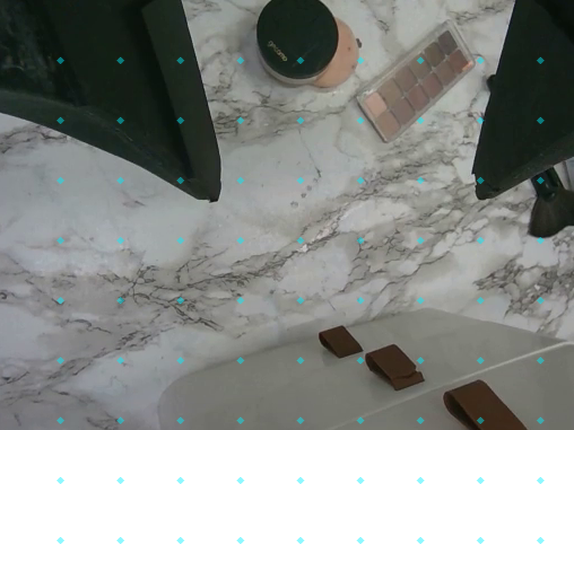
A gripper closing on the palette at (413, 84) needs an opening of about 52 mm.
